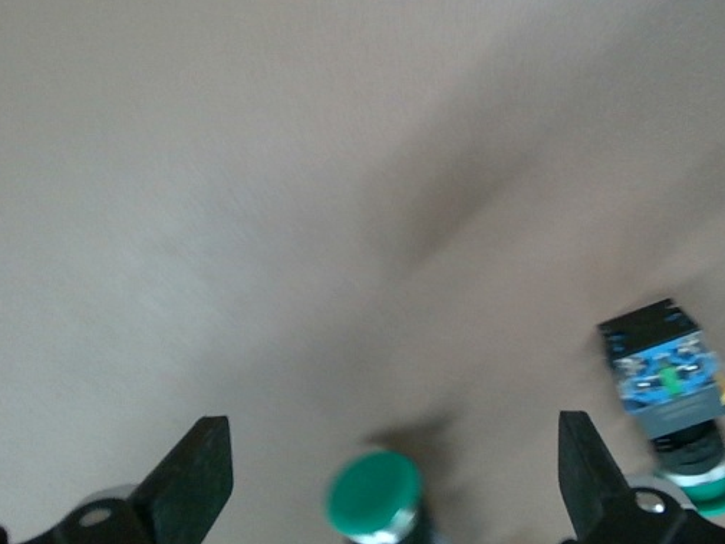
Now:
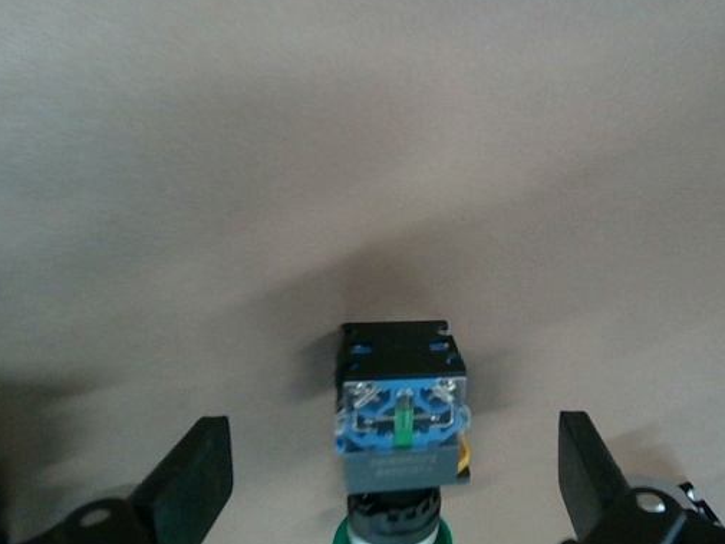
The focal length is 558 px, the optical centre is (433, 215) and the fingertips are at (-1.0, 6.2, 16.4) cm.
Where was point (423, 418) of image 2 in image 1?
[681, 369]
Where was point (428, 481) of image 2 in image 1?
[705, 415]
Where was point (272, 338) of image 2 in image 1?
[553, 349]
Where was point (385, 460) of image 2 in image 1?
[666, 407]
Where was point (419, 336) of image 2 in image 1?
[654, 315]
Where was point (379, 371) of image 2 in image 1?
[635, 346]
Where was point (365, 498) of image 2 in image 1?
[663, 440]
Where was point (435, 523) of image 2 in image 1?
out of view
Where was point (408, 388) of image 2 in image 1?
[661, 351]
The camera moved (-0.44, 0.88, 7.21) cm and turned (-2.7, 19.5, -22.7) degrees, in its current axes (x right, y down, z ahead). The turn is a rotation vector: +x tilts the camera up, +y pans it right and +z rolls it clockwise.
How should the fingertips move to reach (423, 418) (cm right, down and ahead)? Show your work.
In image 1: (681, 369)
Lens distortion: small
Corrected for the turn = (681, 369) rotated by (2.7, -19.5, 22.7) degrees = (414, 374)
Shift in y = 374 - 418 = -44 px
Pixels from centre = 374 - 215 = 159 px
Depth = (focal length * move down - pixels from centre * move ahead) / shift = (558 * 0.88 - 159 * 7.21) / (-44) = (491.04 - 1146.39) / (-44) = -655.35 / (-44) = 14.9 cm
Right of the camera = (x - centre x) * depth / focal length = (423 - 433) * 14.9 / 558 = -0.3 cm
Down from the camera = (y - centre y) * depth / focal length = (418 - 215) * 14.9 / 558 = 5.4 cm
Offset = (right, down, depth) - fingertips = (-0.3, 5.4, 14.9) - (-1.0, 6.2, 16.4) = (0.7, -0.8, -1.5) cm
Between the fingers? yes
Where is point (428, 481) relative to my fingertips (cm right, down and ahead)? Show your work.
In image 1: (705, 415)
Lens distortion: small
Corrected for the turn = (705, 415) rotated by (2.7, -19.5, 22.7) degrees = (417, 418)
Shift in y = 418 - 481 = -63 px
Pixels from centre = 418 - 215 = 203 px
Depth = (focal length * move down - pixels from centre * move ahead) / shift = (558 * 0.88 - 203 * 7.21) / (-63) = (491.04 - 1463.63) / (-63) = -972.59 / (-63) = 15.4 cm
Right of the camera = (x - centre x) * depth / focal length = (428 - 433) * 15.4 / 558 = -0.1 cm
Down from the camera = (y - centre y) * depth / focal length = (481 - 215) * 15.4 / 558 = 7.3 cm
Offset = (right, down, depth) - fingertips = (-0.1, 7.3, 15.4) - (-1.0, 6.2, 16.4) = (0.9, 1.1, -1.0) cm
Between the fingers? maybe
